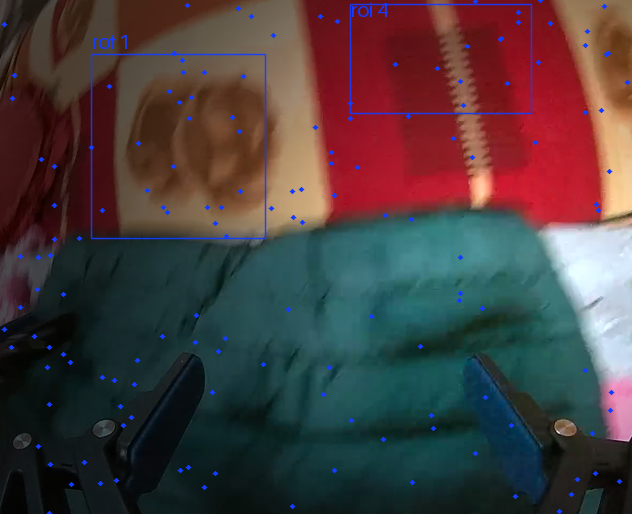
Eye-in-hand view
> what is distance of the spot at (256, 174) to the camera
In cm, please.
Approx. 31.7 cm.
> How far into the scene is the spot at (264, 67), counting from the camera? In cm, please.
Approx. 29.1 cm.
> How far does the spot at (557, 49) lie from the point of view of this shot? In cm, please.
Approx. 20.8 cm.
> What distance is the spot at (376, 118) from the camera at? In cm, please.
Approx. 27.9 cm.
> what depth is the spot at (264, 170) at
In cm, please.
Approx. 31.4 cm.
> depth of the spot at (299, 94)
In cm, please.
Approx. 29.0 cm.
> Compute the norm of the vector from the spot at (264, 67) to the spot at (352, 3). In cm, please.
Approx. 10.9 cm.
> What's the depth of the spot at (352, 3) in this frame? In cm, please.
Approx. 25.3 cm.
